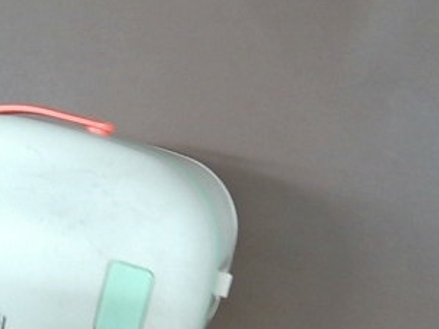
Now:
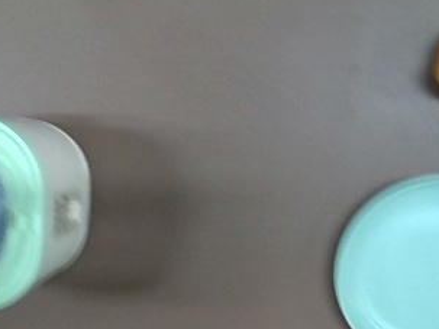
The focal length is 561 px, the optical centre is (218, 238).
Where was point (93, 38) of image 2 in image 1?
[272, 67]
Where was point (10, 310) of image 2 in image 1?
out of view
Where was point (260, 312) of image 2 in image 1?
out of view
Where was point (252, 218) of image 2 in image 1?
[430, 322]
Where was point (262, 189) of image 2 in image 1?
out of view
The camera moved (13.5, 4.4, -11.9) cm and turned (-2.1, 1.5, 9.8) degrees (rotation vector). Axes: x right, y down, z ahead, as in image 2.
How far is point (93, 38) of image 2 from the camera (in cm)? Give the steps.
Match in image 1: (272, 67)
Lens distortion: small
Corrected for the turn = (272, 67) rotated by (2.1, -1.5, -9.8) degrees = (226, 39)
Shift in x = 226 - 93 = 133 px
Pixels from centre = 226 - 218 = 8 px
Depth = (focal length * move right - pixels from centre * move ahead) / shift = (561 * 13.5 - 8 * (-11.9)) / 133 = (7573.5 - (-95.2)) / 133 = 7668.7 / 133 = 57.7 cm
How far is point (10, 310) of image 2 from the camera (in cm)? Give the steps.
Match in image 1: out of view, so can't triangulate
Depth: about 63.9 cm
